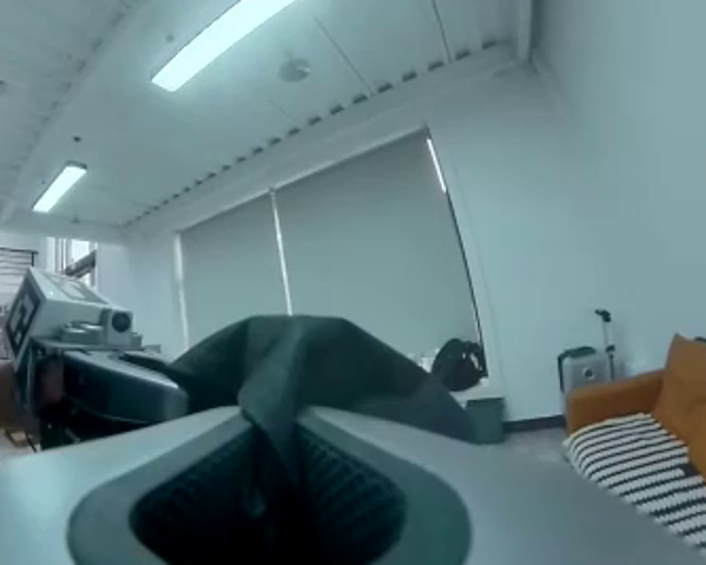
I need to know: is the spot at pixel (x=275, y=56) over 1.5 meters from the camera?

Yes

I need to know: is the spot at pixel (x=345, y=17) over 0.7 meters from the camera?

Yes

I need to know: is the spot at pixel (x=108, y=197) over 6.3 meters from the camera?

No

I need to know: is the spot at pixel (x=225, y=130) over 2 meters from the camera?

Yes

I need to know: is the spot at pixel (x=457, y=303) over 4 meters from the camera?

No

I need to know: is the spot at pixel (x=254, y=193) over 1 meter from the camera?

Yes

